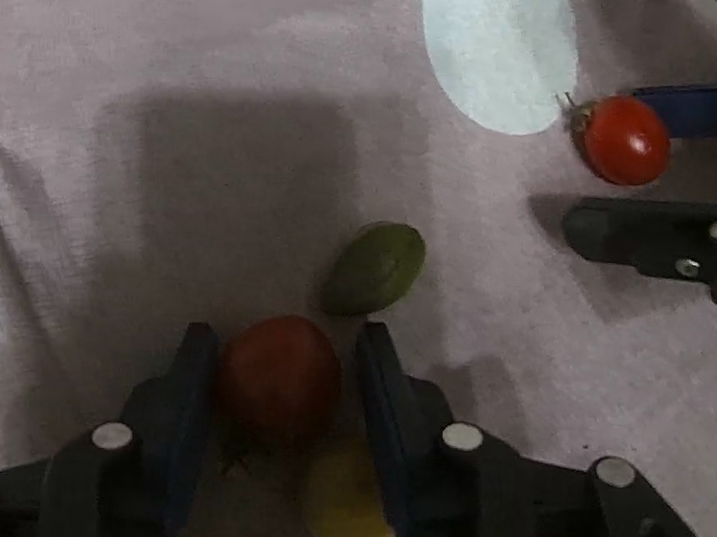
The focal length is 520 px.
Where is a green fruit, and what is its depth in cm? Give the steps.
Position in the image: (374, 268)
Opposite edges: (342, 317), (407, 225)
Size in the image = sqrt((407 - 342)**2 + (317 - 225)**2) = 113 px
True size ~ 2.8 cm
Depth = focal length * true size / size in the image = 520 * 2.8 / 113 = 12.9 cm
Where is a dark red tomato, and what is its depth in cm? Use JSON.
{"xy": [282, 388], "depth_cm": 9.9}
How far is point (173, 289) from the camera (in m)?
0.123
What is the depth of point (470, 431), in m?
0.075
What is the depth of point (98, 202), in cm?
12.2
